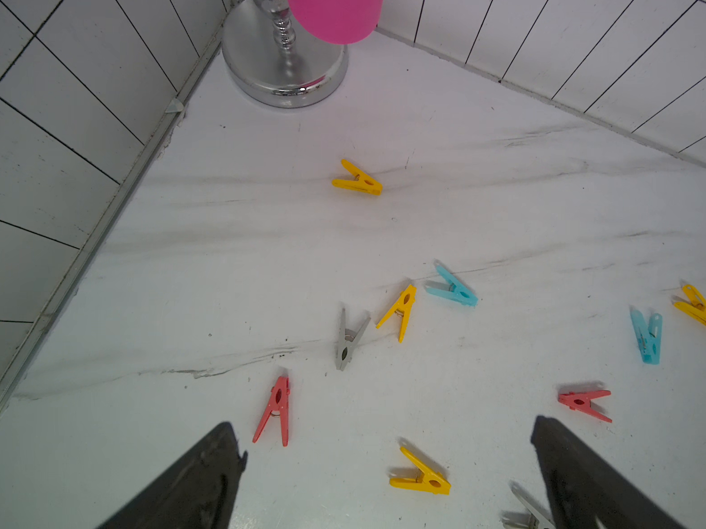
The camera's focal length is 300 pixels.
how far is the yellow clothespin at x=431, y=483 off the gripper centerline, left or right? 2.0 inches right.
What about the red clothespin at x=279, y=402, within 20 inches of the jaw tips? Yes.
Robot, is the yellow clip at x=362, y=184 under 5.2 inches from your finger tips? No.
what's the forward distance to the yellow clothespin at x=431, y=483 from the fingertips along the tool axis 4.0 inches.
Self-check: in my camera frame, up or down to aim at the yellow clothespin at x=431, y=483? Down.
